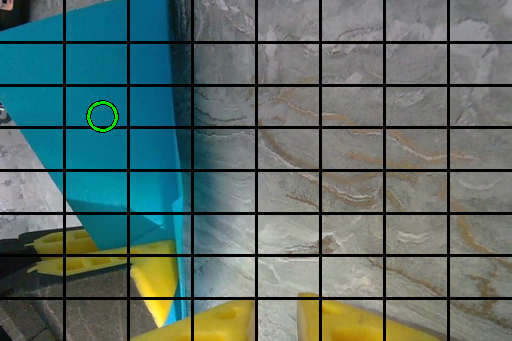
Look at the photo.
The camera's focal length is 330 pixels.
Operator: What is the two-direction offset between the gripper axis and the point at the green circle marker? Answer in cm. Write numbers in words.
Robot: Seven centimetres left, four centimetres up.
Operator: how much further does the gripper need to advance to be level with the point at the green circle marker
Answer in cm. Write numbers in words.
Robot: Seven centimetres.
